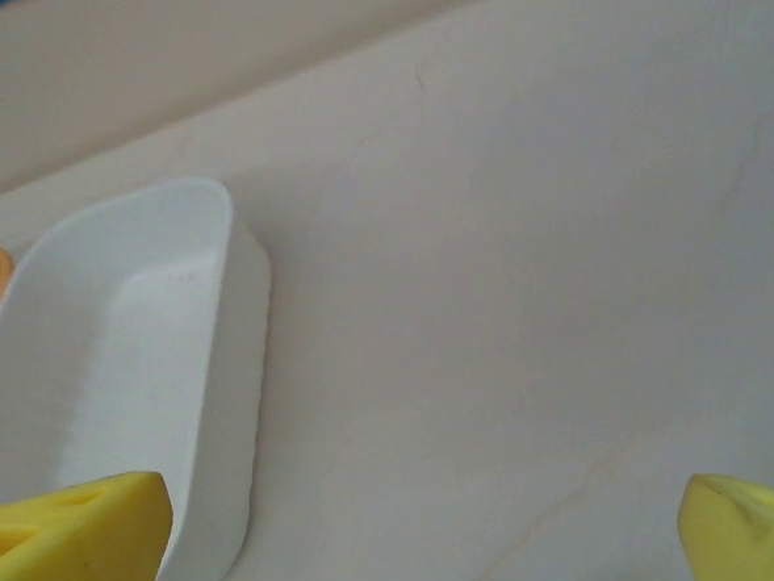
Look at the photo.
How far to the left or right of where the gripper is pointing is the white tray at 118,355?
20.7 centimeters left.
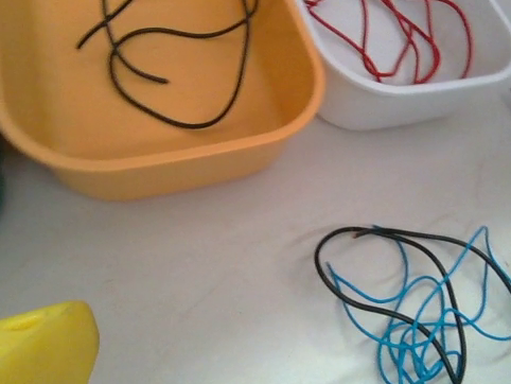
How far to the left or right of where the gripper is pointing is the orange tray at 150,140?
9.4 centimeters left.
